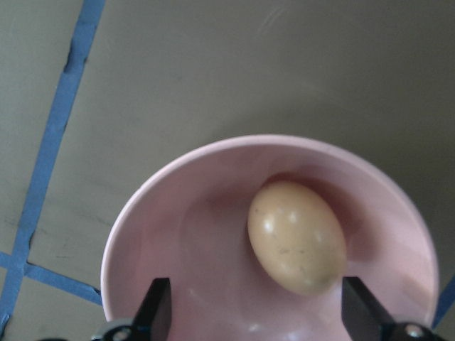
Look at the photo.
The gripper is lined up with the egg once it moves 0.7 inches right and 1.3 inches up.
